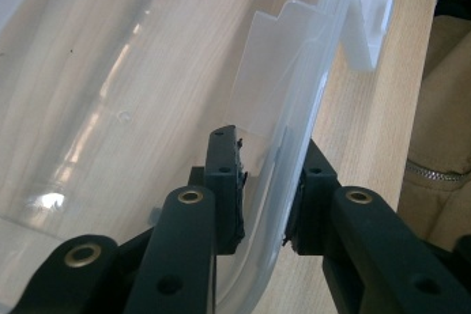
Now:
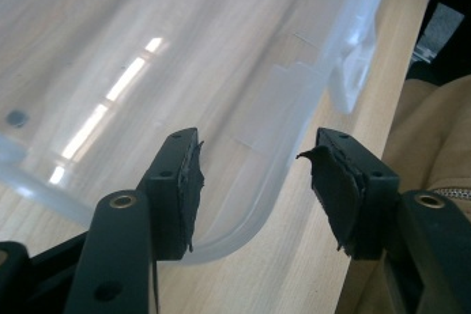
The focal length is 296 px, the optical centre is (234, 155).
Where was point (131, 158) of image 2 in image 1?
[96, 166]
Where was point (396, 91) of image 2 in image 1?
[425, 34]
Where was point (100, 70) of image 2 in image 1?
[43, 57]
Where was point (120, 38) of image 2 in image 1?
[64, 13]
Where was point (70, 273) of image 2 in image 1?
on the gripper
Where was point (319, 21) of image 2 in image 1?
out of view
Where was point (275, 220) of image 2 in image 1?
hidden
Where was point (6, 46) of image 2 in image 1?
out of view
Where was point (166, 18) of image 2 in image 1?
out of view
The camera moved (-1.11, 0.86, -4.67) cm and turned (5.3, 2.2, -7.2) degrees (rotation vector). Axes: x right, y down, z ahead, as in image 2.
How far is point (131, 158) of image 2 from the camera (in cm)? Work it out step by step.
In image 1: (96, 166)
Lens distortion: small
Corrected for the turn = (96, 166) rotated by (-5.3, -2.2, 7.2) degrees = (79, 175)
Shift in x = 79 − 131 = -52 px
Pixels from centre = 79 − 234 = -155 px
Depth = (focal length × move right − pixels from centre × move ahead) ÷ shift = (296 × (-1.11) − (-155) × (-4.67)) ÷ (-52) = (-328.56 − 723.85) ÷ (-52) = -1052.41 ÷ (-52) = 20.2 cm
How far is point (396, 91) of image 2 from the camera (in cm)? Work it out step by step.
In image 1: (425, 34)
Lens distortion: small
Corrected for the turn = (425, 34) rotated by (-5.3, -2.2, 7.2) degrees = (415, 90)
Shift in x = 415 − 396 = 19 px
Pixels from centre = 415 − 234 = 181 px
Depth = (focal length × move right − pixels from centre × move ahead) ÷ shift = (296 × (-1.11) − 181 × (-4.67)) ÷ 19 = (-328.56 − (-845.27)) ÷ 19 = 516.71 ÷ 19 = 27.2 cm
